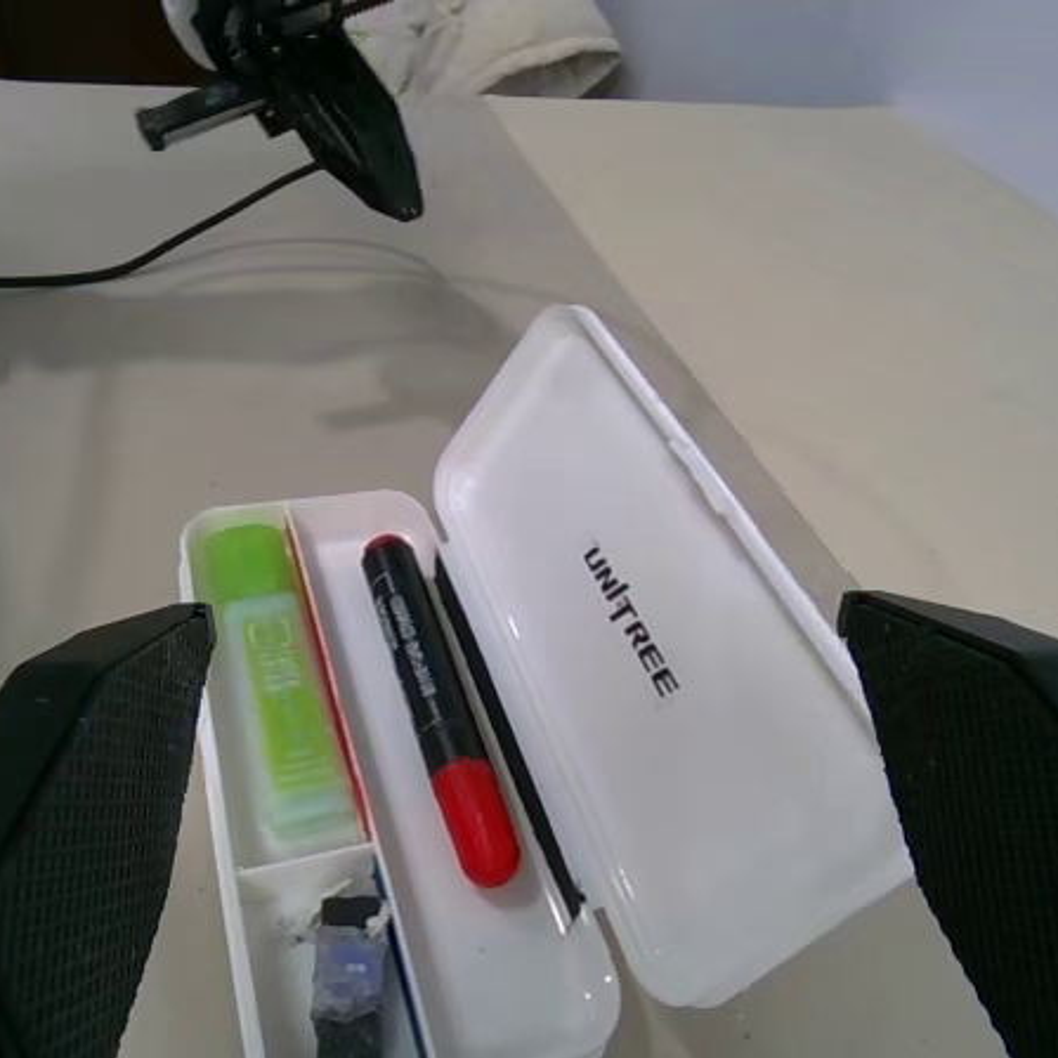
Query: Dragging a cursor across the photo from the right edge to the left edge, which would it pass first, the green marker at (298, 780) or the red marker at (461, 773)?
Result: the red marker
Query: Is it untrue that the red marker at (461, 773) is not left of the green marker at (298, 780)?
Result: no
